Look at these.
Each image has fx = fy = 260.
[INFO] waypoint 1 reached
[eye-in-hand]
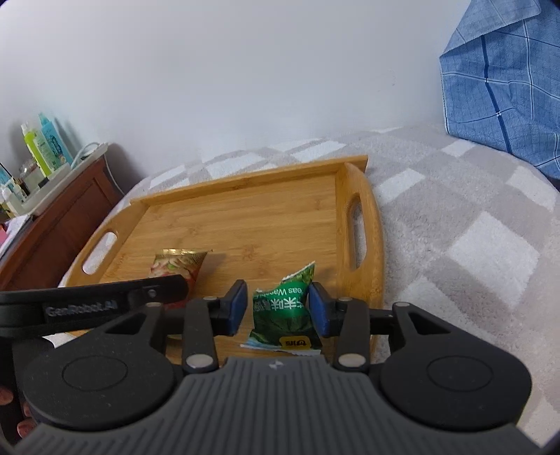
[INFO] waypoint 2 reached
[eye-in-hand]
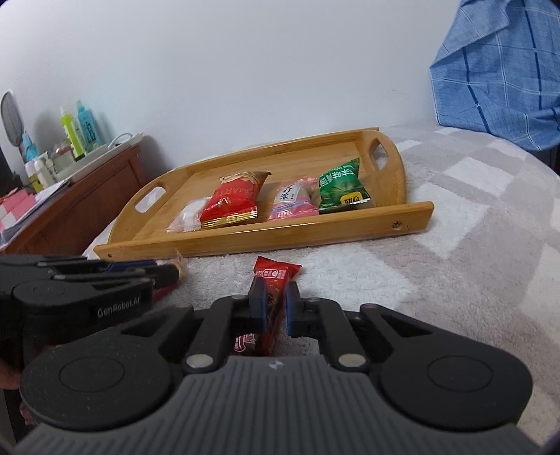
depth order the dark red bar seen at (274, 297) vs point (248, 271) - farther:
point (248, 271)
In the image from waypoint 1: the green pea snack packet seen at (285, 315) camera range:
155 mm
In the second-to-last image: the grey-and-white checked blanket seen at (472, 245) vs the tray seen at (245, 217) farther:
the tray
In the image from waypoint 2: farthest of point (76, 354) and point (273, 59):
point (273, 59)
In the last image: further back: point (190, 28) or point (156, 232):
point (190, 28)
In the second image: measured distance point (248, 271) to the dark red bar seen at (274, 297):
78 mm
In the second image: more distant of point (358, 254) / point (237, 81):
point (237, 81)
